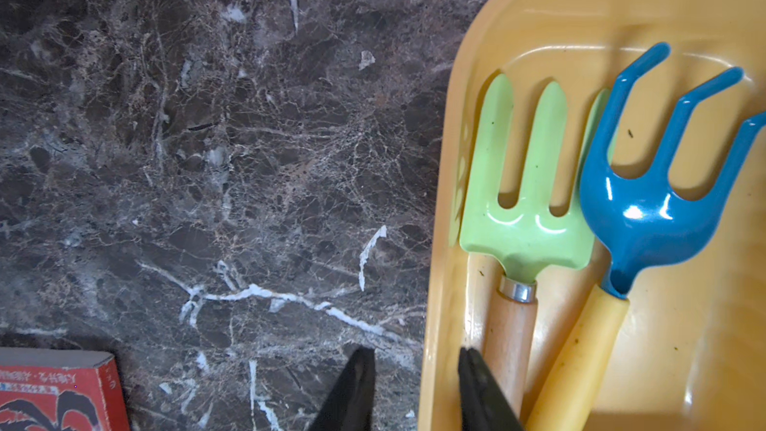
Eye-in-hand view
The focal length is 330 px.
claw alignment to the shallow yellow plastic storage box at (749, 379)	6.5 in to the right, 2.6 in down
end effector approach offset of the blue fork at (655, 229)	2.8 in
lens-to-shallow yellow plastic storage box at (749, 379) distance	6.4 in
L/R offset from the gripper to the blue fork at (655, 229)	4.7 in to the right
